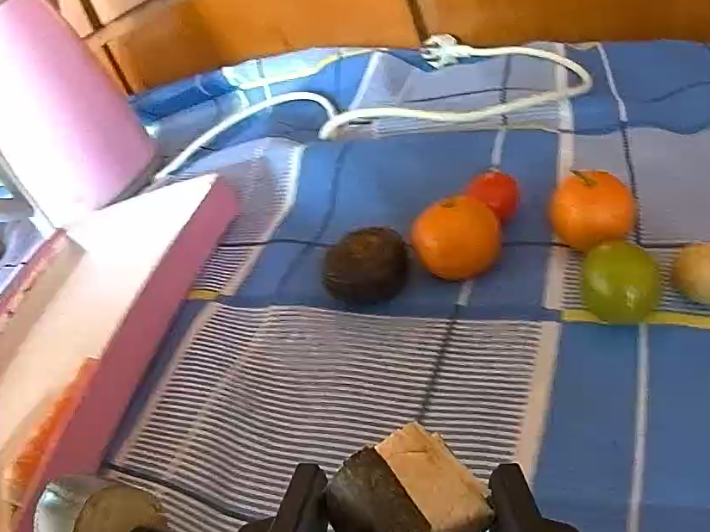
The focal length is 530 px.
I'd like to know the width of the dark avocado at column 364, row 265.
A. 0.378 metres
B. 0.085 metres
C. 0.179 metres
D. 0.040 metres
D.
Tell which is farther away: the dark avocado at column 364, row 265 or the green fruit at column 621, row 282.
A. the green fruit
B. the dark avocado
B.
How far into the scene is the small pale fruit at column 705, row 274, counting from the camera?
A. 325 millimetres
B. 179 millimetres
B.
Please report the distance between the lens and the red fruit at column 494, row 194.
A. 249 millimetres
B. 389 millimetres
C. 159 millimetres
A.
